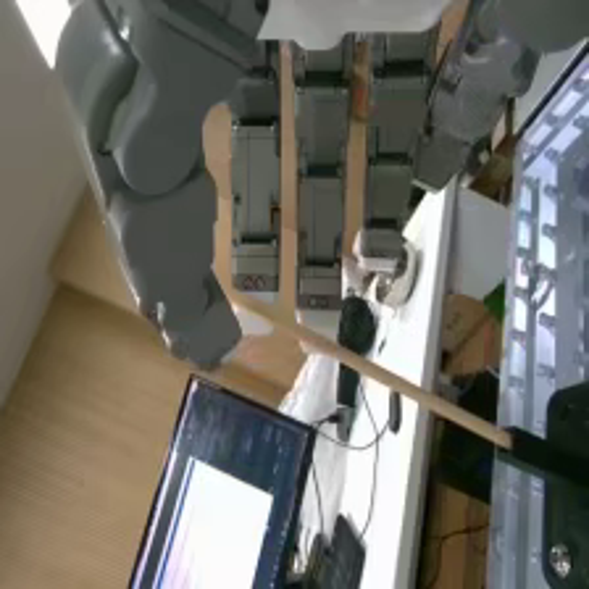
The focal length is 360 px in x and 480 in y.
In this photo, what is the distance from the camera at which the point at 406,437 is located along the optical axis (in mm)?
533

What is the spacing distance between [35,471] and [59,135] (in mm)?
1600

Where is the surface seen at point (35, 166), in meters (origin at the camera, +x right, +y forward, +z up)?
(-1.559, 2.118, 0.566)

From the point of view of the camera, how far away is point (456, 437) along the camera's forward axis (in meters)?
0.88

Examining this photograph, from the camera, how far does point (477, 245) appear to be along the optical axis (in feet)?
2.09

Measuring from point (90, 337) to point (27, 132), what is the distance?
1.05 metres

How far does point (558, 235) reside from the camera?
232 millimetres

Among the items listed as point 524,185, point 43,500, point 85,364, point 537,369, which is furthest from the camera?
point 85,364

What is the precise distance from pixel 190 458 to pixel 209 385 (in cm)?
13.3

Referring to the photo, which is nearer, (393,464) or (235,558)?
(393,464)

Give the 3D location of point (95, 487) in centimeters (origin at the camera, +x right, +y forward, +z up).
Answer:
(-128.0, 225.9, -92.6)

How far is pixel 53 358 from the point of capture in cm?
243.7

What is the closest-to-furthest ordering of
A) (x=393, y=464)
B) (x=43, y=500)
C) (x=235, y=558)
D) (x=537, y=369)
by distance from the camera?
(x=537, y=369), (x=393, y=464), (x=235, y=558), (x=43, y=500)

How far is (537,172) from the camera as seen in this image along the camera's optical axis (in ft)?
0.89

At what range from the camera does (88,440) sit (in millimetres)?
2327

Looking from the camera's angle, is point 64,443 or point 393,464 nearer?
point 393,464

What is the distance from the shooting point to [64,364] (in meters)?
2.44

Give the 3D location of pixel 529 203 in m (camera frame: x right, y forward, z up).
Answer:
(0.174, 0.269, 0.051)

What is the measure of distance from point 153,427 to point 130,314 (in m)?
0.60

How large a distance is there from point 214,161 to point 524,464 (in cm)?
307.2

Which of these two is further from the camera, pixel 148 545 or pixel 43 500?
pixel 43 500

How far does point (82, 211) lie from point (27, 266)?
46.9 centimetres

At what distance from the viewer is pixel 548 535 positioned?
0.17 meters
